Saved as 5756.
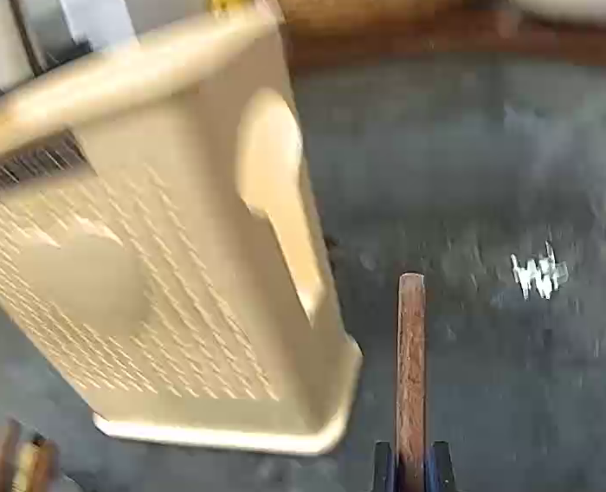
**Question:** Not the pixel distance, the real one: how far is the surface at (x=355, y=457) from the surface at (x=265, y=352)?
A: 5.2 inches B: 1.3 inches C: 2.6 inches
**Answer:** C

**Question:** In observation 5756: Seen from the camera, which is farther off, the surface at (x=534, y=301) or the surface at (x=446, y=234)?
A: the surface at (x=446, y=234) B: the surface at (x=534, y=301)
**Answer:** A

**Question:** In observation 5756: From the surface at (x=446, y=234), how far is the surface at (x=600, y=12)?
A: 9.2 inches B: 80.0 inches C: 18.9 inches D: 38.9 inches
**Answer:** C

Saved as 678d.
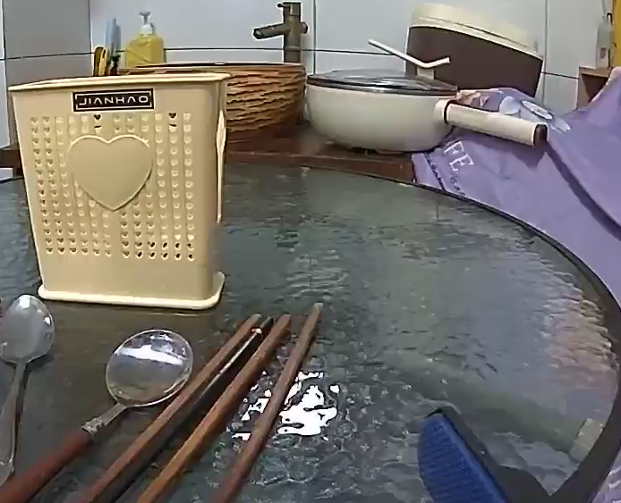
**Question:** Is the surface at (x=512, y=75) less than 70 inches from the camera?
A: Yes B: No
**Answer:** A

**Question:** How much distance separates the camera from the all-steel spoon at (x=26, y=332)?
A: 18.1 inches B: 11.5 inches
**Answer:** B

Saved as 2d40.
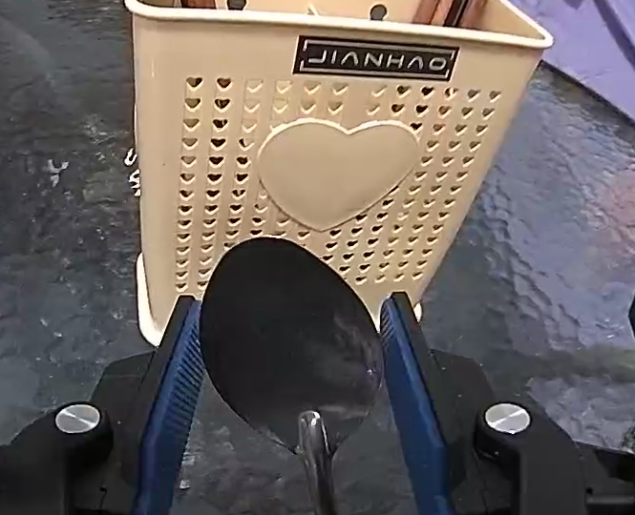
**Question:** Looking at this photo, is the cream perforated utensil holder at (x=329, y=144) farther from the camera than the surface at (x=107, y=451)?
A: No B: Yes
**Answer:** B

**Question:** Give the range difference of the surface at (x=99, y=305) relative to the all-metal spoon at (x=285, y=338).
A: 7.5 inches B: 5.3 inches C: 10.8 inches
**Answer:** B

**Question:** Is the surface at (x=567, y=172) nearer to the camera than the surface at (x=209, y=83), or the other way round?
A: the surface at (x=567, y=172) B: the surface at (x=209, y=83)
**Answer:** B

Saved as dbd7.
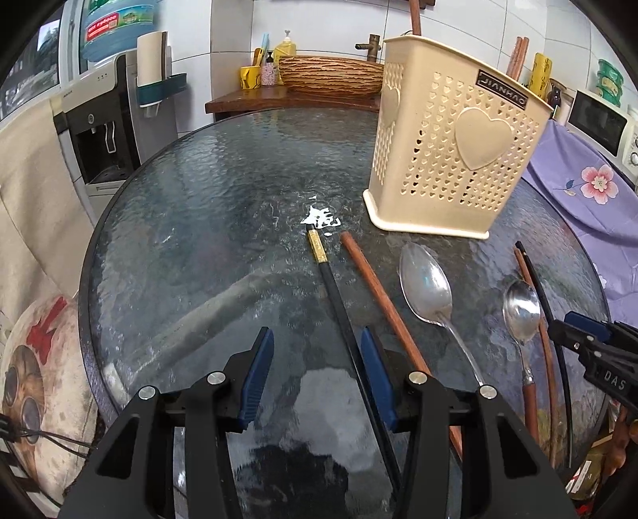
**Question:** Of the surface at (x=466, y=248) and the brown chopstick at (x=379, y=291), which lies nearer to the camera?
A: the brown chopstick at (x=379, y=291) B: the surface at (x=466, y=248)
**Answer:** A

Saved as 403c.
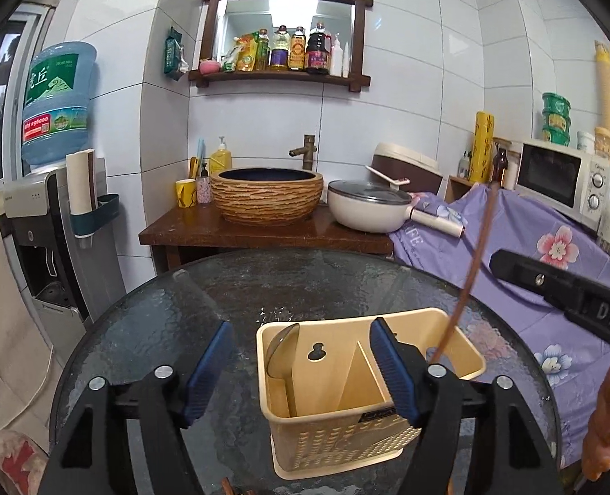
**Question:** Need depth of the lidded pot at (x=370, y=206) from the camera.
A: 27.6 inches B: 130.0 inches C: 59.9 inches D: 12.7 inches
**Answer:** A

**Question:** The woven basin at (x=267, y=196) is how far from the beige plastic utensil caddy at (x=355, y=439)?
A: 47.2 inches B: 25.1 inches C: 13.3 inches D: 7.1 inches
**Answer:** B

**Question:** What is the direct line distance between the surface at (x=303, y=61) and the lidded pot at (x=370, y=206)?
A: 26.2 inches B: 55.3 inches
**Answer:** A

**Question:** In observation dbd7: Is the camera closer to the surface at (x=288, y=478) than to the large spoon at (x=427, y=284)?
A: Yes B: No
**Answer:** A

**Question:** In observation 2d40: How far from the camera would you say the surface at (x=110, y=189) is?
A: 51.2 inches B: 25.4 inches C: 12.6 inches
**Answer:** C

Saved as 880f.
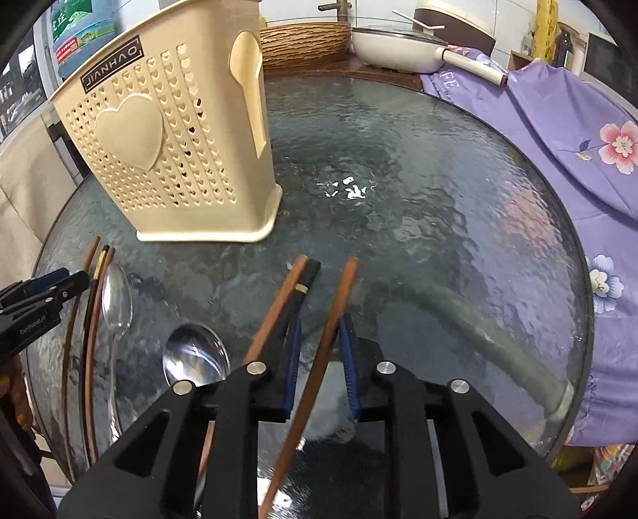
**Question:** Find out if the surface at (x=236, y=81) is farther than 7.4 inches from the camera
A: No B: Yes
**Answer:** A

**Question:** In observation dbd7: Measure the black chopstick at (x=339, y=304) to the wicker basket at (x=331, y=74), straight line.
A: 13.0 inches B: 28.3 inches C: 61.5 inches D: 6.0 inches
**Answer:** B

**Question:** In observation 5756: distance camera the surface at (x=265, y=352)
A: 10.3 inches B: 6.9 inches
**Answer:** B

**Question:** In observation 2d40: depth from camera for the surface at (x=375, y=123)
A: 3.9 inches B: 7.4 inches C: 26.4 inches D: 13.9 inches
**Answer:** B

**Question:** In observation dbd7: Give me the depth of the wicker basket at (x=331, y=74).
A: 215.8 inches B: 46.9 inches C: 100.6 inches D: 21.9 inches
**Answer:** D

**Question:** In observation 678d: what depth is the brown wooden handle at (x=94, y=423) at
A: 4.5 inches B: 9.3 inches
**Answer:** B

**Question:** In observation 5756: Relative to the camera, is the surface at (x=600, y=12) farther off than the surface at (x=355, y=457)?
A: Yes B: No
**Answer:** A

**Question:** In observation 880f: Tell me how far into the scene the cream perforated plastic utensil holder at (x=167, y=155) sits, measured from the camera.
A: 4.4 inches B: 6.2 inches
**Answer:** A

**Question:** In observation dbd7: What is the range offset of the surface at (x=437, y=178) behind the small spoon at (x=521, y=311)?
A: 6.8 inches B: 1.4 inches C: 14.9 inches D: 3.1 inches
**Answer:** B

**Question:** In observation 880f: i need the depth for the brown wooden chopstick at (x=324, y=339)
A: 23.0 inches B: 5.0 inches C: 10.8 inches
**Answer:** B

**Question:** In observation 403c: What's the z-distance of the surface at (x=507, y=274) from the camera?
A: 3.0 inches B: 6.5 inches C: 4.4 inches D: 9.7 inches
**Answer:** C

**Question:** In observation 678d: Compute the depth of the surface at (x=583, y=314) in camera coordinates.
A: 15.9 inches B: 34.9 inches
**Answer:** A

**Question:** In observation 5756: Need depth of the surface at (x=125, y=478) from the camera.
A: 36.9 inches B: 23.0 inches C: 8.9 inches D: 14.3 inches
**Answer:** C

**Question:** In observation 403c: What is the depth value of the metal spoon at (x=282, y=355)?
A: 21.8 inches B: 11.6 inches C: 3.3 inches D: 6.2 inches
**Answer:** D

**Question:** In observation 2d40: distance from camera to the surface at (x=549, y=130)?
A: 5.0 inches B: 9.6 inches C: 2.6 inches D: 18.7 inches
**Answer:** D

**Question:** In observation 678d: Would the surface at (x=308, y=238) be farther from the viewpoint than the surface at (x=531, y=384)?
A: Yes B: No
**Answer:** A

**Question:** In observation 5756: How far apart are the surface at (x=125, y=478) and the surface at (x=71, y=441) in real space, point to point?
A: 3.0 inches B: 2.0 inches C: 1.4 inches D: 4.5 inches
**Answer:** B

